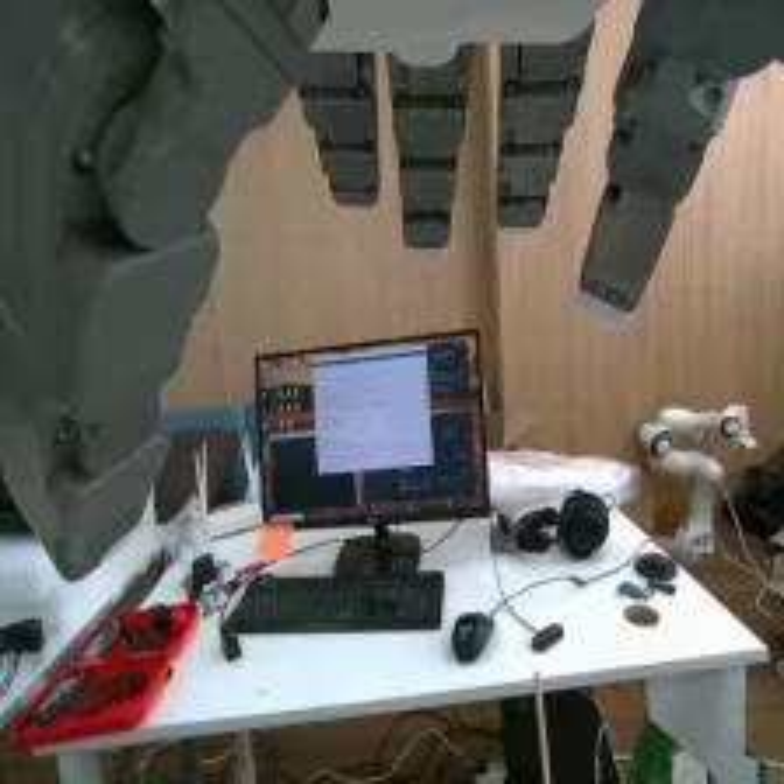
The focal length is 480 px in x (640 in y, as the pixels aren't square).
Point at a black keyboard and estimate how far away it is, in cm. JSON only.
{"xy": [411, 603], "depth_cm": 93.9}
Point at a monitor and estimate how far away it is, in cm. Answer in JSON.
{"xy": [386, 435], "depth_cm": 109.8}
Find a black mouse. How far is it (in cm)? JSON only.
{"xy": [470, 631], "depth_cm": 81.6}
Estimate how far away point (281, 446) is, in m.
1.13
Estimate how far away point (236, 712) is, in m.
0.76
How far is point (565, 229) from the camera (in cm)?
253.7
